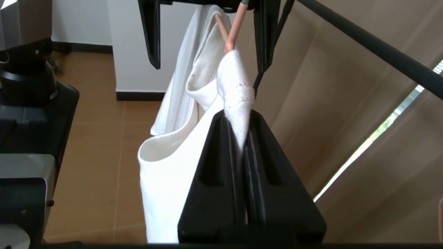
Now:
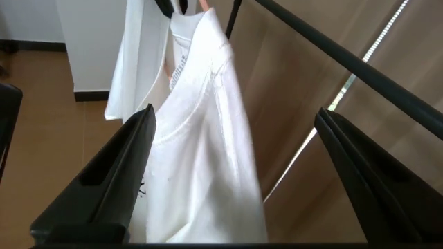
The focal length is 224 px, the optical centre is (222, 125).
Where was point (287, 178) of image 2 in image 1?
[327, 195]
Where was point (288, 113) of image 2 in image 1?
[333, 126]
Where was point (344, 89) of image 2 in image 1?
[404, 104]
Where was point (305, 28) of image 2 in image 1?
[364, 37]
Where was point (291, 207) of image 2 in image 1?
[329, 227]
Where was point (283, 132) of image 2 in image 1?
[325, 146]
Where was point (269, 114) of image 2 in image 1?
[310, 126]
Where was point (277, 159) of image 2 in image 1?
[316, 174]
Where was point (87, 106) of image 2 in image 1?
[126, 106]
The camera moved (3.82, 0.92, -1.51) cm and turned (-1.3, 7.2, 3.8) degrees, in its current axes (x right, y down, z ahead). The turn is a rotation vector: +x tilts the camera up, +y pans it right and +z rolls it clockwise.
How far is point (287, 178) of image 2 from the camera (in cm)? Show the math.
Match in image 1: (327, 195)
Lens distortion: small
Corrected for the turn = (327, 195) rotated by (1.3, -7.2, -3.8) degrees = (298, 180)
Shift in x = 298 - 287 = 11 px
Pixels from centre = 298 - 222 = 76 px
Depth = (focal length * move right - pixels from centre * move ahead) / shift = (224 * 3.82 - 76 * (-1.51)) / 11 = (855.68 - (-114.76)) / 11 = 970.44 / 11 = 88.2 cm
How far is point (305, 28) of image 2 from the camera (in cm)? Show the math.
Match in image 1: (364, 37)
Lens distortion: small
Corrected for the turn = (364, 37) rotated by (1.3, -7.2, -3.8) degrees = (323, 29)
Shift in x = 323 - 305 = 18 px
Pixels from centre = 323 - 222 = 101 px
Depth = (focal length * move right - pixels from centre * move ahead) / shift = (224 * 3.82 - 101 * (-1.51)) / 18 = (855.68 - (-152.51)) / 18 = 1008.19 / 18 = 56.0 cm
